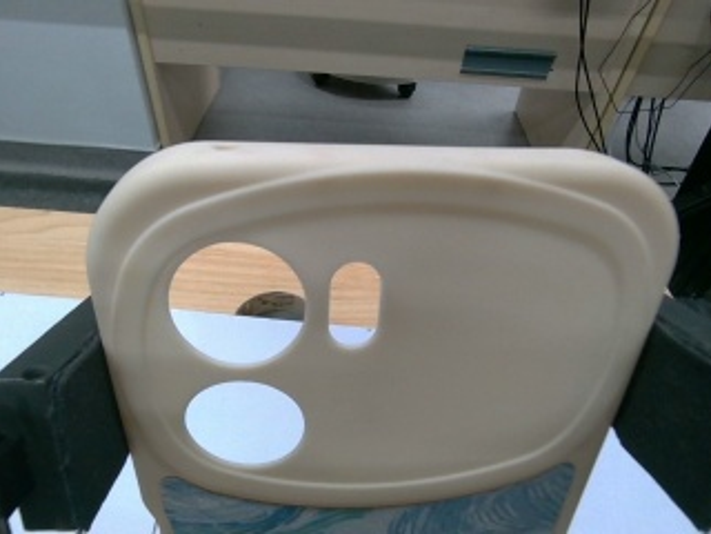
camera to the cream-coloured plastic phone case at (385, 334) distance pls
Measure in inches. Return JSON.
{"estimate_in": 2.8}
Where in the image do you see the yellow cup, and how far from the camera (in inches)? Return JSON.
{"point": null, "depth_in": null}
